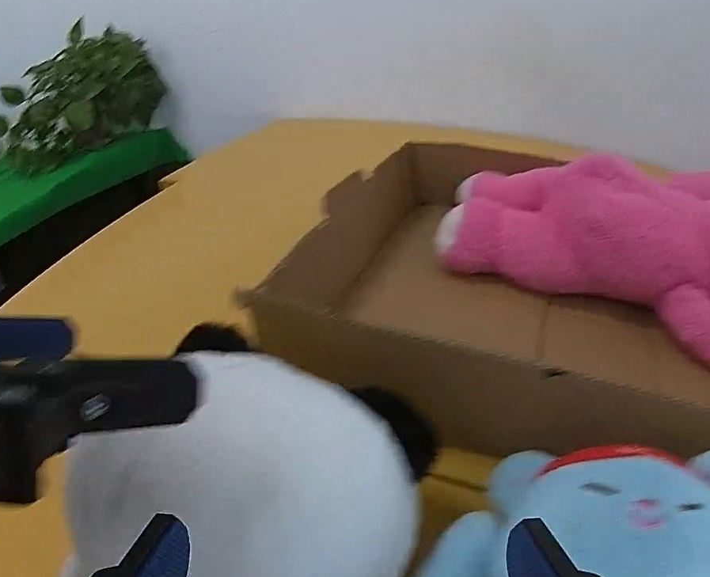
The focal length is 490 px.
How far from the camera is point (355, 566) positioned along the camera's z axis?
15.0 centimetres

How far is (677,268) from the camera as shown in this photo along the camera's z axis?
33.2 centimetres

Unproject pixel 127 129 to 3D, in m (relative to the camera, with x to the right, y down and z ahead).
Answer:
(-0.579, -0.441, 1.132)

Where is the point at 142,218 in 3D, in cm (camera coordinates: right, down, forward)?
(-30.2, -11.0, 65.1)

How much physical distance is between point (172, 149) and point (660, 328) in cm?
123.4

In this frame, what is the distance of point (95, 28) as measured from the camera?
1.114 metres

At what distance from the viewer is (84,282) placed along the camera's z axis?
515mm

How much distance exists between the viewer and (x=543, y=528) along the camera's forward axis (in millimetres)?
95

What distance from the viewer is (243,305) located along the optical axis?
28.8 cm

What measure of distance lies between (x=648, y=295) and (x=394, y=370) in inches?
9.71

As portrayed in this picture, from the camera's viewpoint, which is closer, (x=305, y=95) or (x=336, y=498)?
(x=336, y=498)

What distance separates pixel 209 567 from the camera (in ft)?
0.443

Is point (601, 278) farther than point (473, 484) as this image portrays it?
Yes

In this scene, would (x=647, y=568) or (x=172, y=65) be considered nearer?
(x=647, y=568)

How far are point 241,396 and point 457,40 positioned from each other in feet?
2.864

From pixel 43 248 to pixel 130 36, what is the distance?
0.609 m

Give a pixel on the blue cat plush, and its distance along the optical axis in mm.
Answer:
(605, 552), 134 mm

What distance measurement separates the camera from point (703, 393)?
0.296 metres
